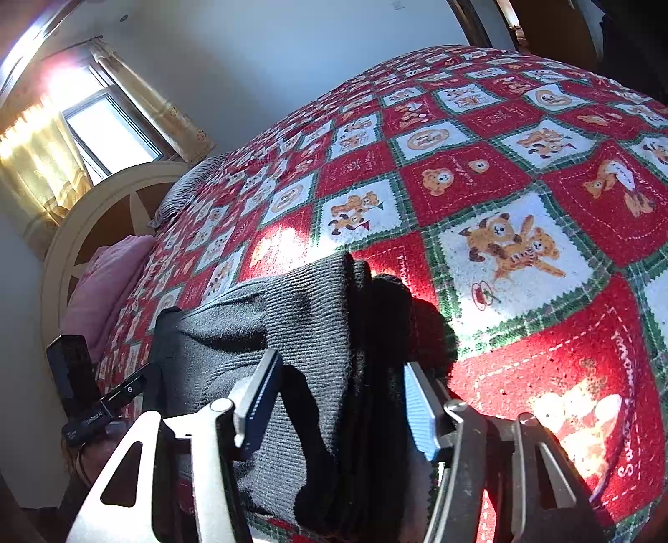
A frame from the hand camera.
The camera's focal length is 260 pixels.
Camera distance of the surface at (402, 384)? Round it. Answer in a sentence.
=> From the lens, the surface at (402, 384) is about 10 cm away.
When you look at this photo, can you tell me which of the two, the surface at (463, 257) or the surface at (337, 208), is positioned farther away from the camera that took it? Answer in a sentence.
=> Between the surface at (463, 257) and the surface at (337, 208), the more distant from the lens is the surface at (337, 208).
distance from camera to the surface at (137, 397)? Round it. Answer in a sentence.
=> Along the camera's viewing axis, the surface at (137, 397) is 27 cm out.
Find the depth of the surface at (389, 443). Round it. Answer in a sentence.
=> From the viewpoint of this photo, the surface at (389, 443) is 9 cm away.
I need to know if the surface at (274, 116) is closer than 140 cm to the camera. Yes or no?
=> no
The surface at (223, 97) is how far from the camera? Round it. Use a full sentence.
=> The distance from the camera to the surface at (223, 97) comes out to 173 cm.
